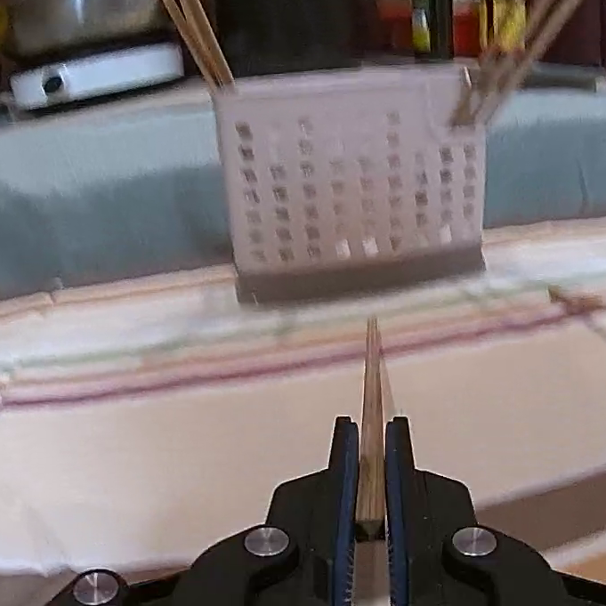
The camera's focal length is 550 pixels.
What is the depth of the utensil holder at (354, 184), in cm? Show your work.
Physical size ≈ 18.1 cm
Edges: (226, 193), (484, 169)
Size in pixels = √((484 - 226)² + (193 - 169)²) = 259 px
Distance from the camera = focal length · physical size / size in pixels = 550 · 18.1 / 259 = 38.4 cm
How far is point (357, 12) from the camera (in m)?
0.702
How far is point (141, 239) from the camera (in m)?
0.549
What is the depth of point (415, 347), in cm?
32.0
